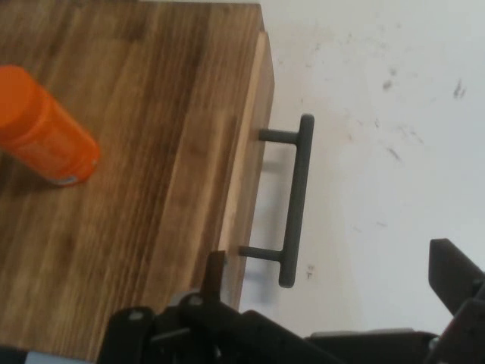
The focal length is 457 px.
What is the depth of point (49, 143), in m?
0.348
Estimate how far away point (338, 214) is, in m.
0.507
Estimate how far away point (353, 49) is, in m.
0.586
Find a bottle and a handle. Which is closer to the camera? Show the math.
Bottle: pixel (46, 125), depth ≈ 33.7 cm
Handle: pixel (295, 200), depth ≈ 44.7 cm
Compare the depths: 33.7 < 44.7
Answer: bottle
